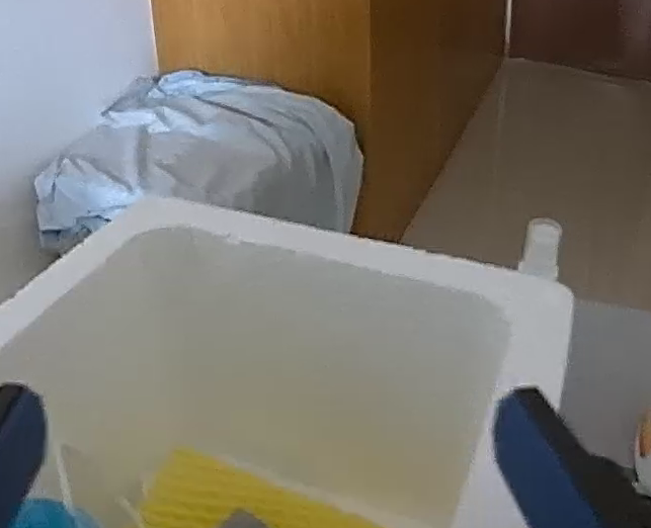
Tell me: the surface at x=389, y=250 or the surface at x=404, y=54, which is nearer the camera?
[1] the surface at x=389, y=250
[2] the surface at x=404, y=54
1
Is the surface at x=476, y=334 less than 0.08 m away from where the picture was taken?
[1] No
[2] Yes
1
How far away does the surface at x=45, y=11 sit from the point where this was shot?
[1] 2.13 m
[2] 1.12 m
2
Which one is more in the foreground, the surface at x=53, y=451 or the surface at x=370, y=42?
[1] the surface at x=53, y=451
[2] the surface at x=370, y=42
1
Camera-to-surface at x=201, y=42 range?
[1] 1.45 m
[2] 0.79 m
1
Work out how far the surface at x=404, y=54 is from the surface at x=389, y=250.
[1] 2.65 m
[2] 1.43 m
[3] 0.77 m
[4] 4.93 m
2
